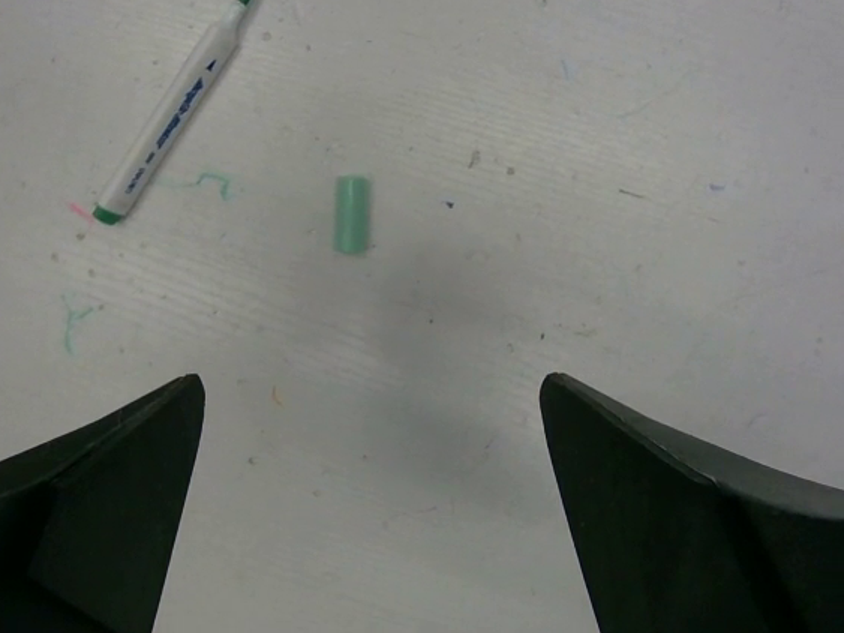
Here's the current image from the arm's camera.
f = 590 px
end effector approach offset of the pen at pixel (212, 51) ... 137 millimeters
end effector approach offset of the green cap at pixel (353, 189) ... 101 millimeters
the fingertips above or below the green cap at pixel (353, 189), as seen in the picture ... Below
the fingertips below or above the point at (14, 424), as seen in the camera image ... Above
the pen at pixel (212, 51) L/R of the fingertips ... Left
